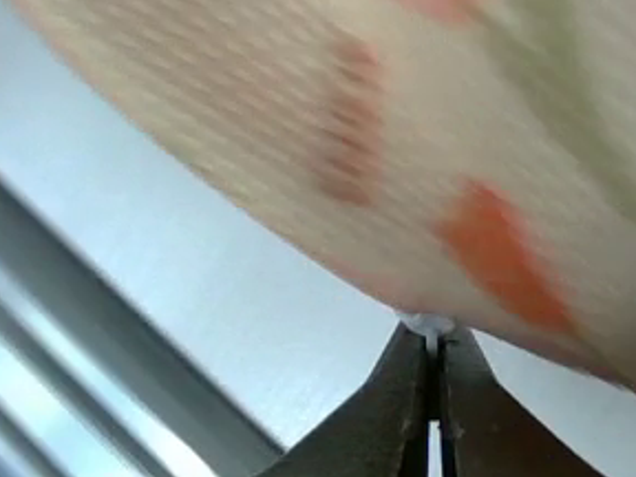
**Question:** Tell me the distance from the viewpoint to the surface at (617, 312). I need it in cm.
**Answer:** 11.4 cm.

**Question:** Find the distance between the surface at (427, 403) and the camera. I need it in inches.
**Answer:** 4.4 in.

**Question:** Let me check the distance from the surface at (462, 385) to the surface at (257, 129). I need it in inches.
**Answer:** 1.7 in.

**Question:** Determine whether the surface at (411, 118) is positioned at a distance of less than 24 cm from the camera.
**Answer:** Yes.

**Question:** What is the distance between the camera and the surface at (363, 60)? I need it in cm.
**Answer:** 11.6 cm.

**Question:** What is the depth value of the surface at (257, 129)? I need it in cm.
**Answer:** 11.9 cm.

